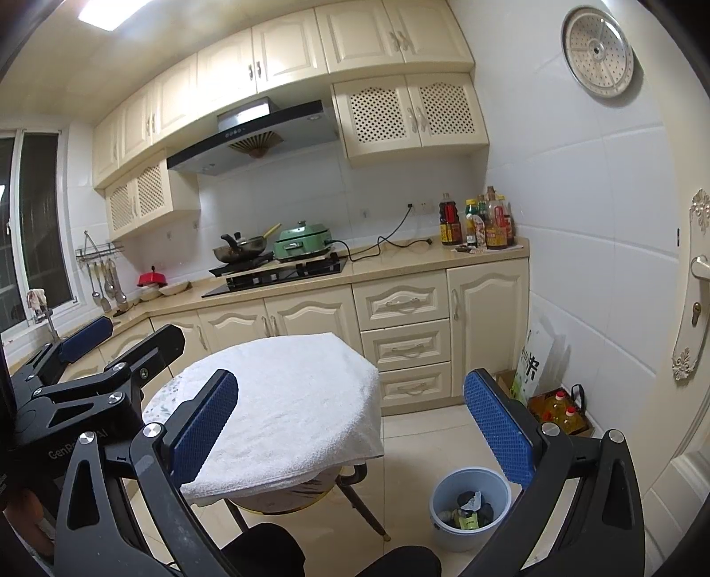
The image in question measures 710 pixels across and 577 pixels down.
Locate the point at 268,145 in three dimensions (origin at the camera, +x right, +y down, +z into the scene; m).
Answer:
(-0.410, -0.752, 1.225)

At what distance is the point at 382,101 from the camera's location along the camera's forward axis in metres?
1.030

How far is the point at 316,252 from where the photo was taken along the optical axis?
3.745ft

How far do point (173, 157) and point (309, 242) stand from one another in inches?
33.14

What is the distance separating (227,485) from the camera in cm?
25.9

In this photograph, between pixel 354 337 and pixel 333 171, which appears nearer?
pixel 354 337

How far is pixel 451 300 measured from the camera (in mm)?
1029

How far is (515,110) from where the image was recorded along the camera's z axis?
0.719 meters

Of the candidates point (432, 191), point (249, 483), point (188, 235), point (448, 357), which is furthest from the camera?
point (188, 235)

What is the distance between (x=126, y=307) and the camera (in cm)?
139.0

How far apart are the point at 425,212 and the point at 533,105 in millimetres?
877

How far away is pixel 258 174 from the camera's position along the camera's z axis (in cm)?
146.1

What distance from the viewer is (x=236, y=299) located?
3.639 ft

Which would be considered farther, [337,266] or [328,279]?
[337,266]

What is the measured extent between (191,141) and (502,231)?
5.550ft

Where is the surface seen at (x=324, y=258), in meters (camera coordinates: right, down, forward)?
(-0.100, -0.143, 1.150)

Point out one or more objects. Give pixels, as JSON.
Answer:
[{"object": "door", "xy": [692, 289]}]

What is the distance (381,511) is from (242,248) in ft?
4.079
